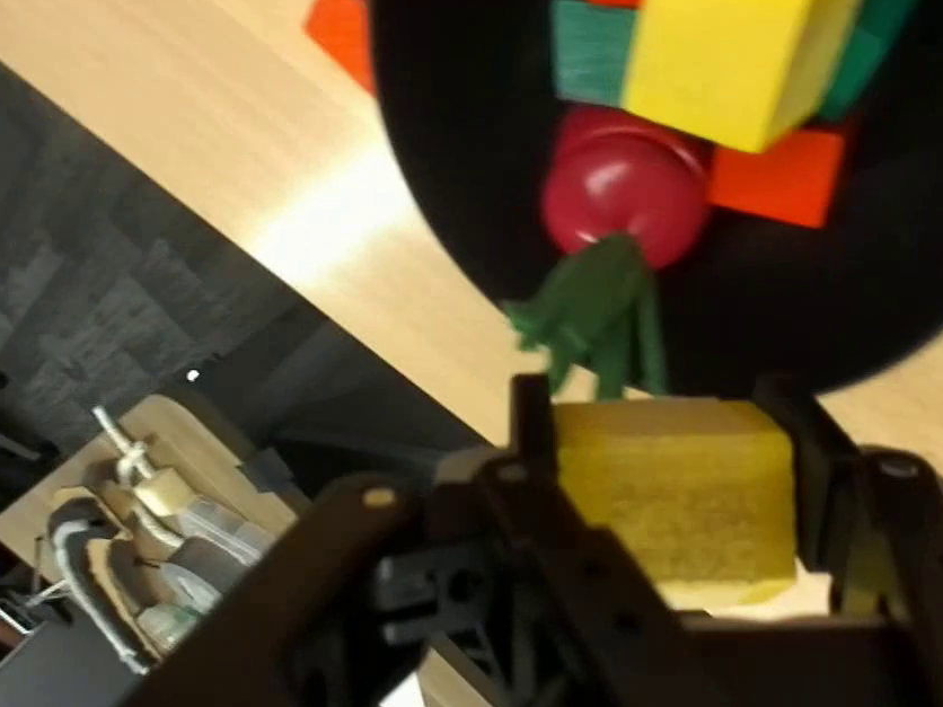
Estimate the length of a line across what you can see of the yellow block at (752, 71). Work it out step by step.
Physical span ≈ 4.9 cm
Edge pixels: (627, 71), (834, 71)
Span in pixels = 834 - 627 = 207 px
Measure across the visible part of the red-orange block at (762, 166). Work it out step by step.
Physical span ≈ 3.4 cm
Edge pixels: (713, 156), (836, 183)
Span in pixels = √((836 - 713)² + (183 - 156)²) = 126 px
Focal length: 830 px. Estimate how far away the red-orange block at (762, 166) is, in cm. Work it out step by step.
Distance = focal length · physical span / span in pixels = 830 · 3.4 / 126 = 22.4 cm
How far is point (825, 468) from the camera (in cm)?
13.3
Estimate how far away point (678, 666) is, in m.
0.076
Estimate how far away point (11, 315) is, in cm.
279.8
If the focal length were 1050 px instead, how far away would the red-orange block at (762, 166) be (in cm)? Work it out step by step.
Distance = focal length · physical span / span in pixels = 1050 · 3.4 / 126 = 28.3 cm
